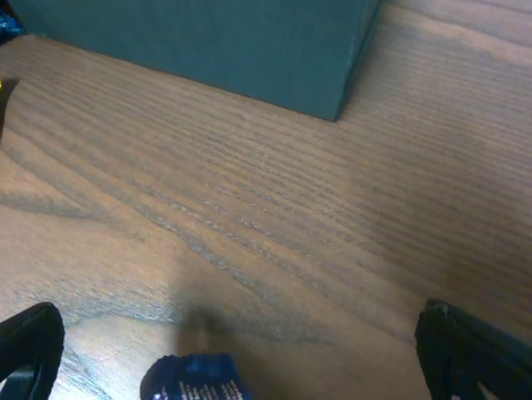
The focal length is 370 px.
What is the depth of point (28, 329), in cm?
8.1
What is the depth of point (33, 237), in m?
0.17
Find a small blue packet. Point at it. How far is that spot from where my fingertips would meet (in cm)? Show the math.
Where the fingertips would meet: pixel (235, 329), depth: about 9.5 cm
Small blue packet: pixel (196, 376), depth: about 11.8 cm
Forward = object depth - fingertip depth = 11.8 - 9.5 = 2.3 cm
Right of the fingertips: about -1.3 cm
Down from the fingertips: about 2.4 cm
Distance = sqrt(forward^2 + right^2 + down^2) = sqrt(2.3^2 + (-1.3)^2 + 2.4^2) = 3.6 cm
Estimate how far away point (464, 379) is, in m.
0.07
